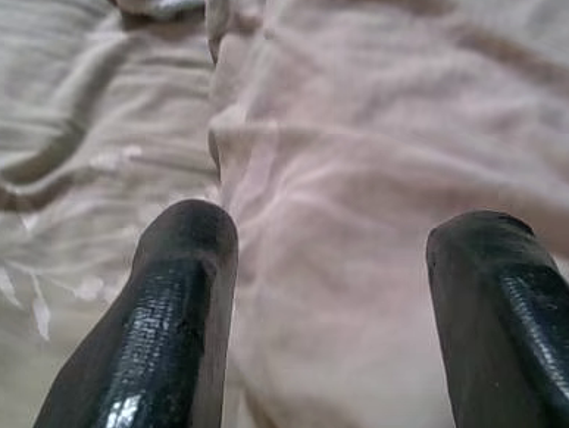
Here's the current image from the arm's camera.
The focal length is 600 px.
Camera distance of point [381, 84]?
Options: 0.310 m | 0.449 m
0.310 m
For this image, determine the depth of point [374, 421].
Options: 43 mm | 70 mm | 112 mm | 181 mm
181 mm
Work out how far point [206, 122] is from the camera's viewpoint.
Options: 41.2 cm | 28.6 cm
41.2 cm
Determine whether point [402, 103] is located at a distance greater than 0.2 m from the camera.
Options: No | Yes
Yes
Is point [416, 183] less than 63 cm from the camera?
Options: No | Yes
Yes
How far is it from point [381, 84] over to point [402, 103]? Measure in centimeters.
1.7 cm
